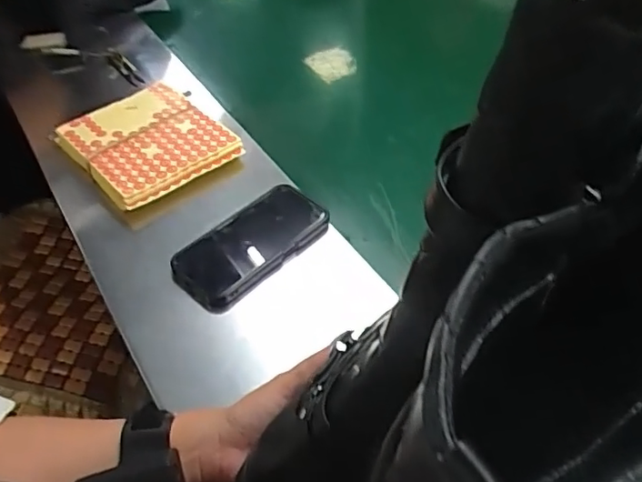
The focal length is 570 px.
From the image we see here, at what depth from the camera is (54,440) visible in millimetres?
414

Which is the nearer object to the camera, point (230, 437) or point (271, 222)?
point (230, 437)

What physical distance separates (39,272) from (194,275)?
0.487 m

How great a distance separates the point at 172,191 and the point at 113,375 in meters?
0.319

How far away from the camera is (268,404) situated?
1.345ft

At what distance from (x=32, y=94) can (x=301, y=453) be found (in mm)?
786

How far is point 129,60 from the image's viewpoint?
32.68 inches

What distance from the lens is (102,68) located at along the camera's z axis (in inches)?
36.70

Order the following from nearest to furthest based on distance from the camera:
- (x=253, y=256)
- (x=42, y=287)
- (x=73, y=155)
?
(x=253, y=256) → (x=73, y=155) → (x=42, y=287)

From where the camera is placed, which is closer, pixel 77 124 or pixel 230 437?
pixel 230 437

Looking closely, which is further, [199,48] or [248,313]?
[199,48]

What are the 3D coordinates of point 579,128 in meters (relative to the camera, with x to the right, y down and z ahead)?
(0.071, -0.031, 0.155)

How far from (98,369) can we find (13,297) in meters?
0.206

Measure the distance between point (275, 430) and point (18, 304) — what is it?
26.35 inches

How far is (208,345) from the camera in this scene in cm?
78.9

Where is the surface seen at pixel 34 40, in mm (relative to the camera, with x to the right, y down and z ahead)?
(-432, -302, 854)

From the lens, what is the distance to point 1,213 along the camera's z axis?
995 millimetres

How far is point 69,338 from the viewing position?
0.815m

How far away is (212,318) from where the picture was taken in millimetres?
788

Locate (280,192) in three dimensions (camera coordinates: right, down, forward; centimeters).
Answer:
(-4.6, -5.5, 63.7)

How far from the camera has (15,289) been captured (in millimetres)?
897

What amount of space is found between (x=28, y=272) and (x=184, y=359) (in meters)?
0.333

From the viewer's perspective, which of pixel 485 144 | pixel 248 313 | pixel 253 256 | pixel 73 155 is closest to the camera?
pixel 485 144
